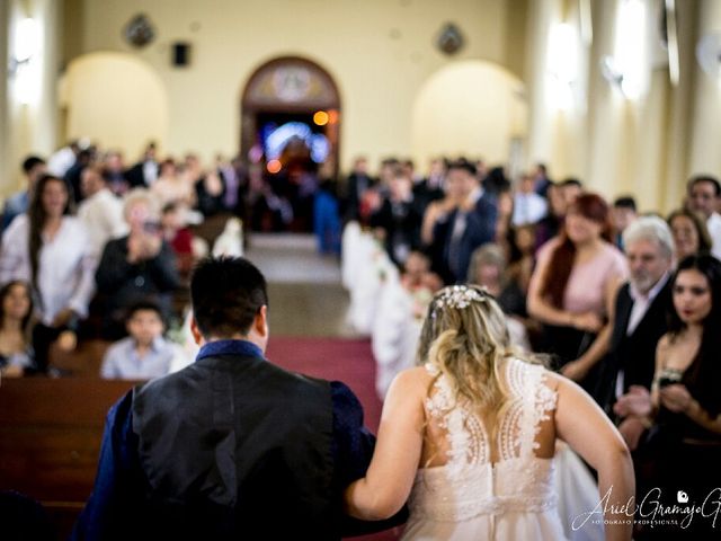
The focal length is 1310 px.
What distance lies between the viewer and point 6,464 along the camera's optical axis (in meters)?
5.24

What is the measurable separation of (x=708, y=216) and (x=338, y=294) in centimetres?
780

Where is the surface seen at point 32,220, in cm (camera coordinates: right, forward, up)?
(-211, 838, 32)

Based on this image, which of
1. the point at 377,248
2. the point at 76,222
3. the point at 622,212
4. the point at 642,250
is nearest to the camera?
the point at 642,250

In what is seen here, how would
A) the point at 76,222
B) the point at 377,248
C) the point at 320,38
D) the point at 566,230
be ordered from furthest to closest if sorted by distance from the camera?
the point at 320,38 → the point at 377,248 → the point at 76,222 → the point at 566,230

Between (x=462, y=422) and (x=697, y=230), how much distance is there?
421 cm

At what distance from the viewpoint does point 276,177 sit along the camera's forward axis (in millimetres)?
25781

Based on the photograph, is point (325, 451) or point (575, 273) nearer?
point (325, 451)

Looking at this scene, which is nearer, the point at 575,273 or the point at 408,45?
the point at 575,273

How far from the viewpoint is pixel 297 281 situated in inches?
664

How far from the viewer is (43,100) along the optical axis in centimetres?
2095

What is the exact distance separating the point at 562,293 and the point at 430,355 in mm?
3461

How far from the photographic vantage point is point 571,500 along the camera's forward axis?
163 inches

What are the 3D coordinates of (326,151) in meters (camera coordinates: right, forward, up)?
(-0.68, 25.83, 2.35)

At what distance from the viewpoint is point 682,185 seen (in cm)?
1302

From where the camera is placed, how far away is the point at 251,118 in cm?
2358

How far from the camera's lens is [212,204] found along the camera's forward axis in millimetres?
18641

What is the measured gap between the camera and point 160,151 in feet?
78.0

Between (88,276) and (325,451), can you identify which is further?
(88,276)

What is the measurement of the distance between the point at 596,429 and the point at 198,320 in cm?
104

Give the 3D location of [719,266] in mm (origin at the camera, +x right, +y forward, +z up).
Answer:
(1384, 5039, 15)

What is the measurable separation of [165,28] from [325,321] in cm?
1112

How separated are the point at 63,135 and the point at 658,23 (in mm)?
12230
